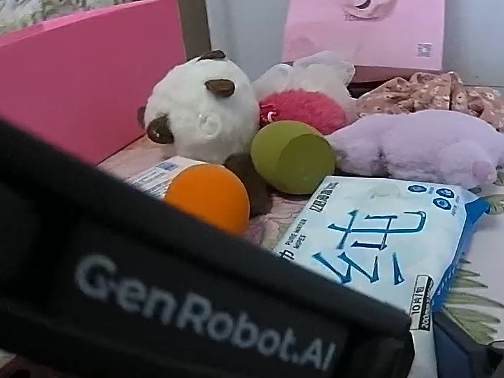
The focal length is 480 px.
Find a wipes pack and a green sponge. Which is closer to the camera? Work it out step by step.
Wipes pack: at (392, 241), depth: about 16.3 cm
Green sponge: at (291, 153), depth: about 25.6 cm
Compare the depths: 16.3 < 25.6
Answer: wipes pack
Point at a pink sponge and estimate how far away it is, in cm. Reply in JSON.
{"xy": [316, 109], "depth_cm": 29.2}
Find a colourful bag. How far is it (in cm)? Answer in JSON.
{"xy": [370, 5], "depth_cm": 85.5}
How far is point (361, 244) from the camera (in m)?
0.165
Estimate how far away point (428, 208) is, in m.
0.173
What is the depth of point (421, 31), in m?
0.827
